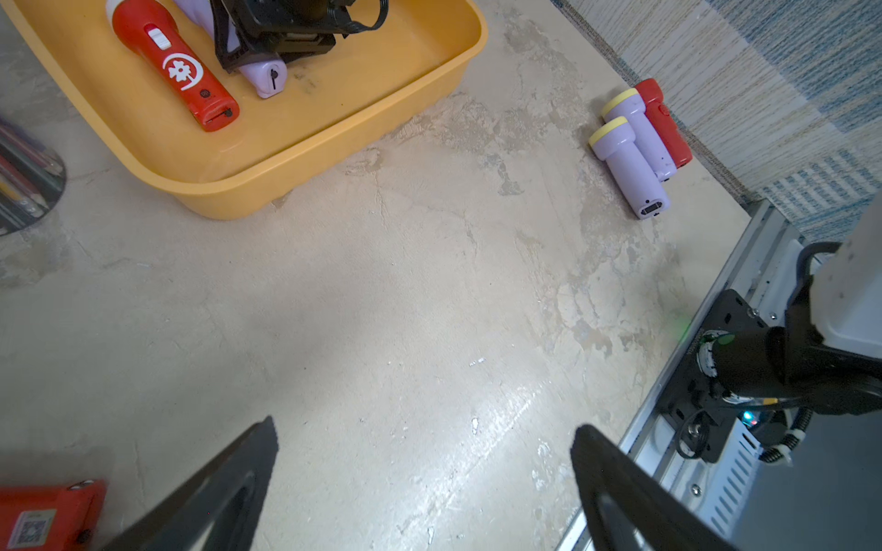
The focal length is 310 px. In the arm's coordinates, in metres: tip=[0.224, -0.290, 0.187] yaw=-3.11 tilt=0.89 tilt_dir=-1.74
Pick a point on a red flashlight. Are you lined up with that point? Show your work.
Red flashlight: pixel (142, 21)
Going straight down, the gripper lands at: (379, 420)
Offset right in the picture ~ -0.216 m
Offset up in the picture ~ 0.285 m
Picture right, in the arm's axes = (cos(yaw), sin(yaw)) = (cos(-3.11), sin(-3.11)) = (-1.000, -0.032)
Picture up, in the arm's axes = (-sin(yaw), cos(yaw)) = (0.032, -1.000)
Move = offset right * picture right + offset up * picture up = -0.216 * (-1.000, -0.032) + 0.285 * (0.032, -1.000) = (0.225, -0.278) m
New position = tip + move = (0.224, -0.290) + (0.225, -0.278) = (0.449, -0.568) m
Distance to move = sqrt(0.225**2 + (-0.278)**2) = 0.358 m
Lined up (within 0.02 m)? 0.358 >= 0.02, so no
